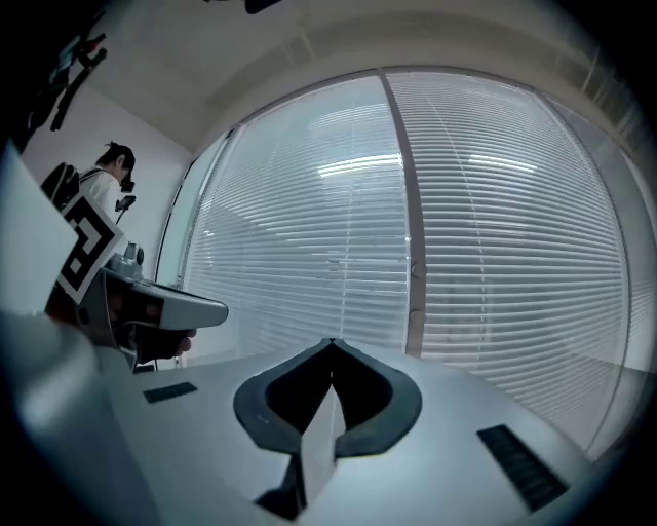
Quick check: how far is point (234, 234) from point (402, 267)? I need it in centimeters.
60.5cm
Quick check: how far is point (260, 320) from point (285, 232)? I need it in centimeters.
28.0cm
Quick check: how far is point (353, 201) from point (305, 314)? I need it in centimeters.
32.4cm
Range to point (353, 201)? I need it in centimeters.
39.8cm
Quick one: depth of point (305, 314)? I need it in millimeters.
387mm
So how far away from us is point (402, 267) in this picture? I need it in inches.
12.6in
